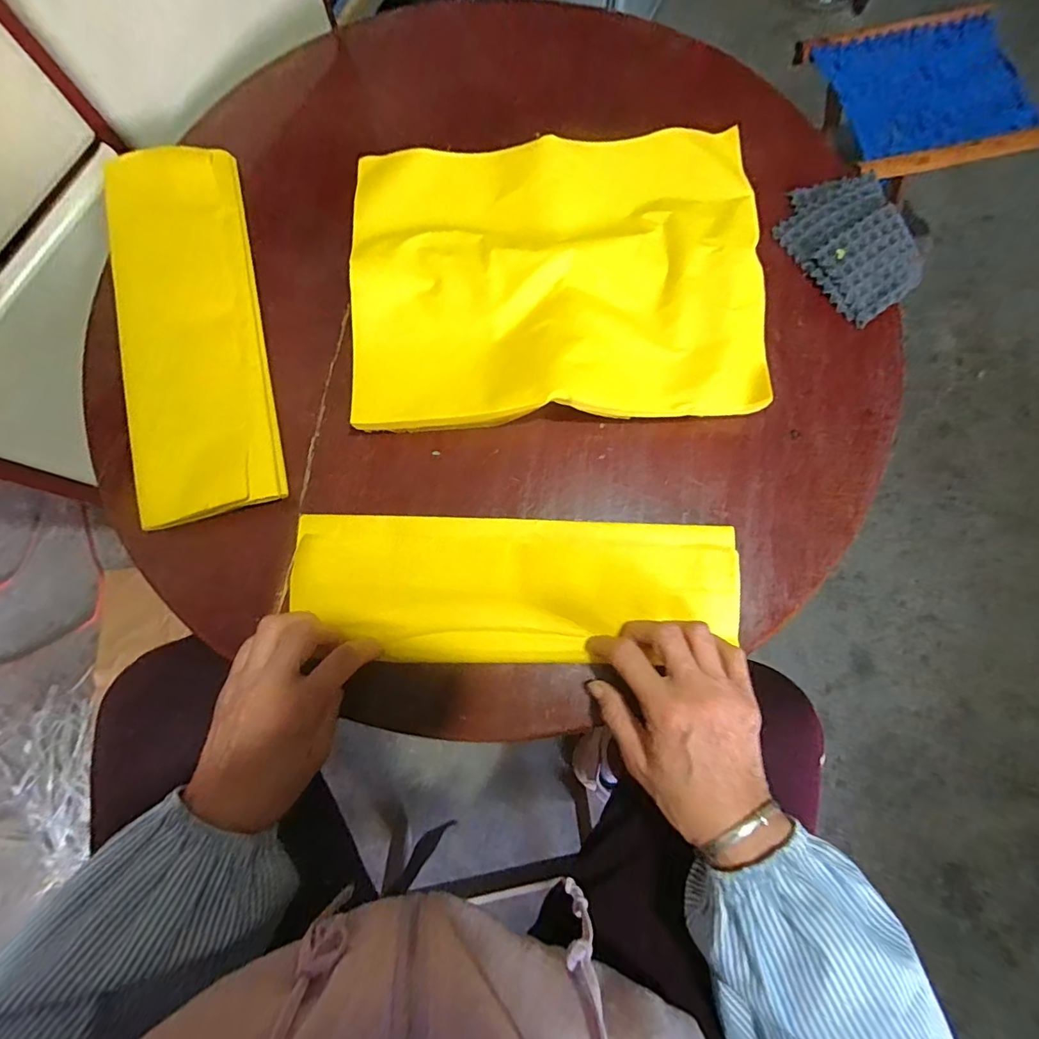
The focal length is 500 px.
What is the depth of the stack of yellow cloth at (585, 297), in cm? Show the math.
Opposite edges: (348, 278), (764, 278)
Physical size ~ 36.9 cm
Size in the image = 764 - 348 = 416 px
Depth = focal length * physical size / size in the image = 500 * 36.9 / 416 = 44.4 cm
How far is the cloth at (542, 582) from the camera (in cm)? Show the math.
Opposite edges: (287, 588), (740, 588)
Physical size ~ 36.0 cm
Size in the image = 740 - 287 = 453 px
Depth = focal length * physical size / size in the image = 500 * 36.0 / 453 = 39.7 cm
